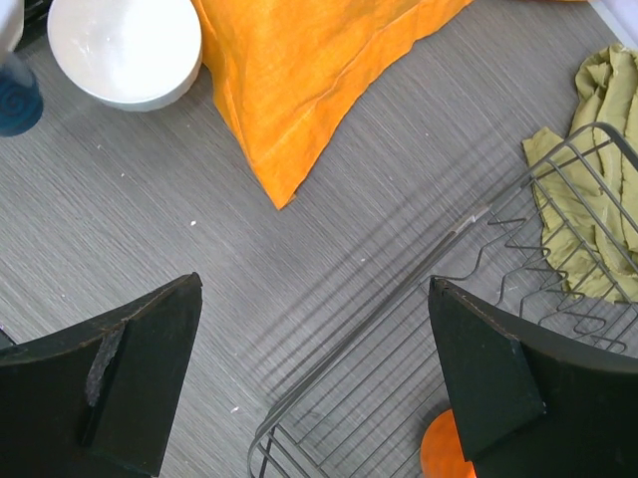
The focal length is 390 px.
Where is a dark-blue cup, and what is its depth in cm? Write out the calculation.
Position in the image: (21, 100)
Edge pixels: (21, 61), (21, 132)
Size in the image = 132 − 61 = 71 px
Actual size ≈ 4.9 cm
Distance = focal length × actual size / size in the image = 390 × 4.9 / 71 = 26.9 cm
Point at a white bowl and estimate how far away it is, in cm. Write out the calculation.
Position in the image: (132, 52)
Edge pixels: (54, 55), (200, 55)
Size in the image = 200 − 54 = 146 px
Actual size ≈ 11.3 cm
Distance = focal length × actual size / size in the image = 390 × 11.3 / 146 = 30.2 cm
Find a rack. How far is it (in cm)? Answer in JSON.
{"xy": [353, 418], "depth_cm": 39.6}
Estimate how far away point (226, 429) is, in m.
0.377
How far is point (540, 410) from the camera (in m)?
0.073
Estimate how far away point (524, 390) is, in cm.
7.8
